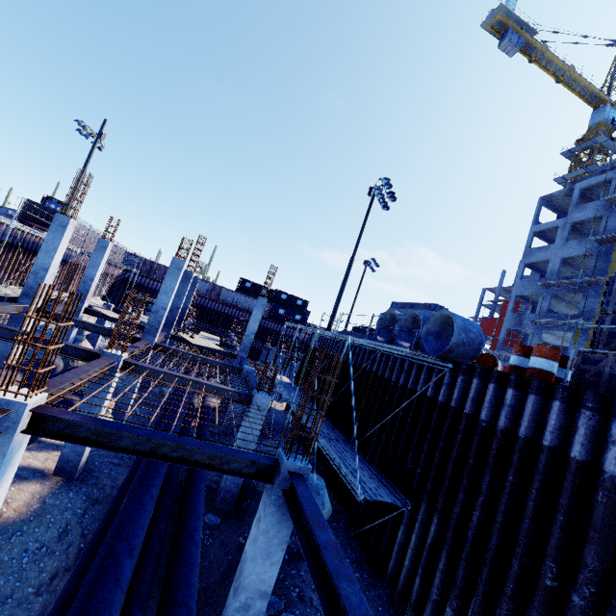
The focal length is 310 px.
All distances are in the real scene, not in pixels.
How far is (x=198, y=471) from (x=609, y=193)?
4169 cm

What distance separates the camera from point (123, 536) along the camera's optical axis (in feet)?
18.7

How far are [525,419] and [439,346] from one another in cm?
512

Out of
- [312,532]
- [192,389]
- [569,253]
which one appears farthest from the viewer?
[569,253]

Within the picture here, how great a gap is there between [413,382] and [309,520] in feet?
21.7

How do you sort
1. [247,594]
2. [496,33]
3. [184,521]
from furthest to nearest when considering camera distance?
[496,33]
[184,521]
[247,594]

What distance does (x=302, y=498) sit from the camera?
5207 millimetres

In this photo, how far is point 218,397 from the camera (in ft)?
35.1

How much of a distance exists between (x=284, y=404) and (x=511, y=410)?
18038 millimetres

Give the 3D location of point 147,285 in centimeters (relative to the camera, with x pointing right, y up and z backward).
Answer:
(-2153, 304, -4138)

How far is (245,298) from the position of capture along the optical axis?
155ft

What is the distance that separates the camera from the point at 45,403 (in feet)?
20.1

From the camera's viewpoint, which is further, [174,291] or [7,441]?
[174,291]

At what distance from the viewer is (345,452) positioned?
10.8 metres

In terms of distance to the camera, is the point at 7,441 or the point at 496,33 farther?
the point at 496,33

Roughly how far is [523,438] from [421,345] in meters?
5.08

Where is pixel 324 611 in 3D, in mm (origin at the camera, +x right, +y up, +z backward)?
(196, -3536, -3586)

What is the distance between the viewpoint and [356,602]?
11.2 feet

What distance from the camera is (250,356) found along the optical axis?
4500cm

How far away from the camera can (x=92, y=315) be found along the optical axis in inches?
723

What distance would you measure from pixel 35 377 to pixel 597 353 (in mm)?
10544

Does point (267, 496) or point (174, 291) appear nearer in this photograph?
point (267, 496)

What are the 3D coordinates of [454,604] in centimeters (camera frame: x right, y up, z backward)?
(311, -628, -652)
